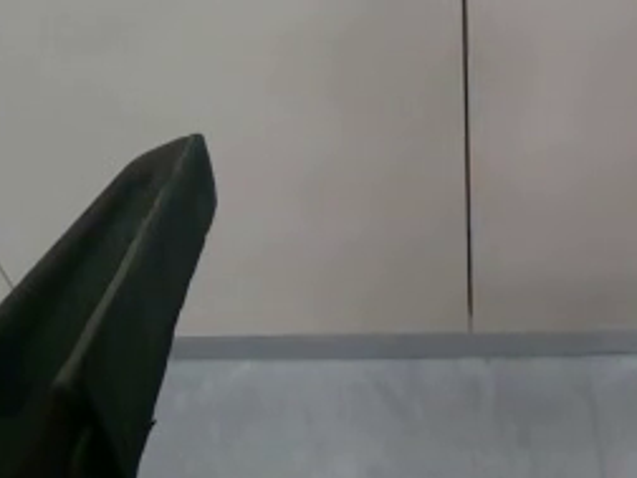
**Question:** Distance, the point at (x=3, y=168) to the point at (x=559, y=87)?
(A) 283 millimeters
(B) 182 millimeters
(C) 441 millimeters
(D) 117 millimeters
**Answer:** (C) 441 millimeters

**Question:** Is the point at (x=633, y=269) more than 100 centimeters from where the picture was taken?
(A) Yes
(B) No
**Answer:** (B) No

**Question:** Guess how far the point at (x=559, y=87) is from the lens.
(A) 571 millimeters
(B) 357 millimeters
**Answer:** (A) 571 millimeters

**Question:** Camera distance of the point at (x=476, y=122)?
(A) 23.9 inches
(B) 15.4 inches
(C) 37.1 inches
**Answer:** (A) 23.9 inches

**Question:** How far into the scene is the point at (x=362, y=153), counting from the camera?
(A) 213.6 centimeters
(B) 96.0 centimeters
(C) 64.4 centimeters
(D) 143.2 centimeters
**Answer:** (C) 64.4 centimeters

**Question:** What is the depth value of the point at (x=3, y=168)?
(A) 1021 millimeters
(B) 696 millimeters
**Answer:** (B) 696 millimeters

